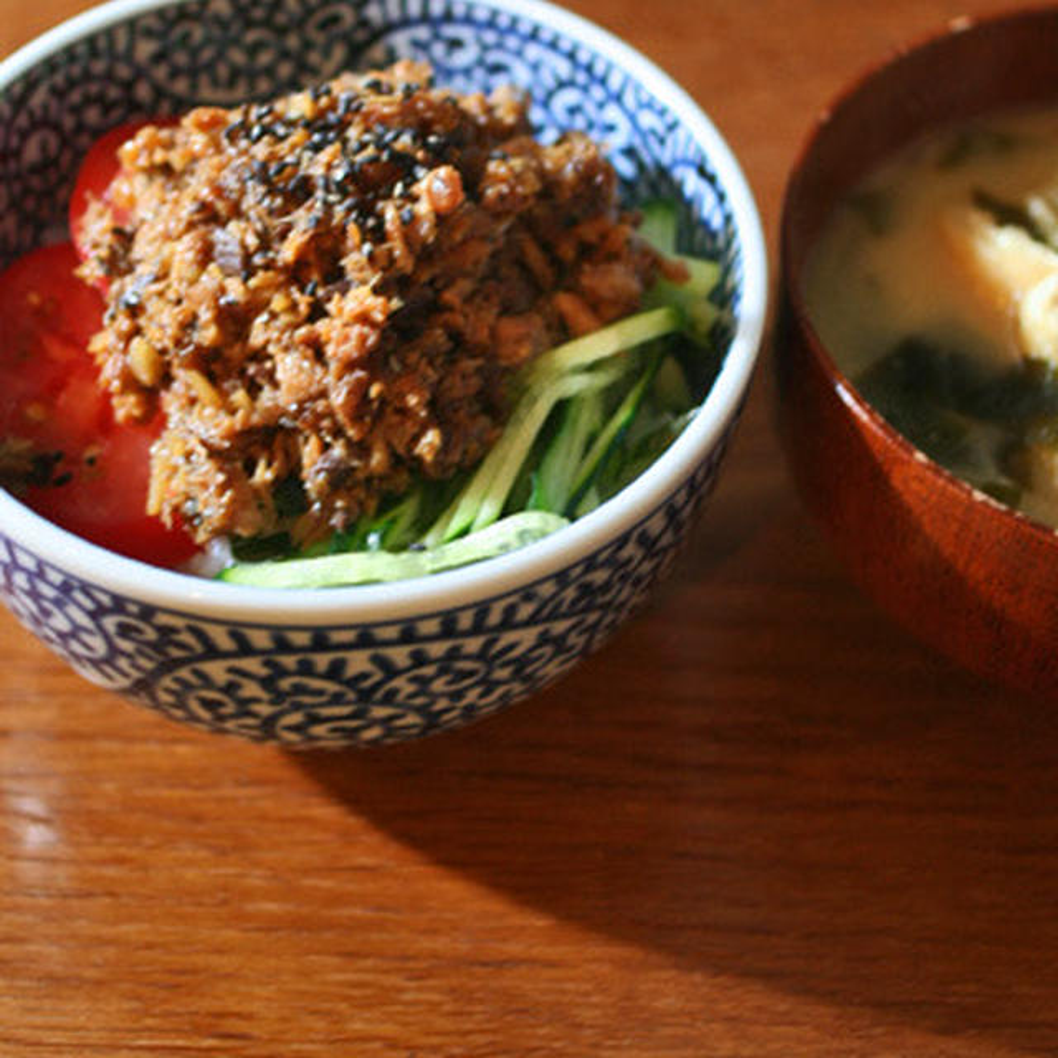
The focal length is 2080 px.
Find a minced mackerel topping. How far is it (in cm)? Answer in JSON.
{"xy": [341, 291], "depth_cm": 33.4}
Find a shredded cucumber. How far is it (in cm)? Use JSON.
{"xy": [399, 561], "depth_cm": 32.6}
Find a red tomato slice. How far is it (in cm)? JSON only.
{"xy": [101, 172], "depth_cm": 38.8}
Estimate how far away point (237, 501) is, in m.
0.332
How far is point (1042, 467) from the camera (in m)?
0.365
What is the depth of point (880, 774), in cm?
36.4
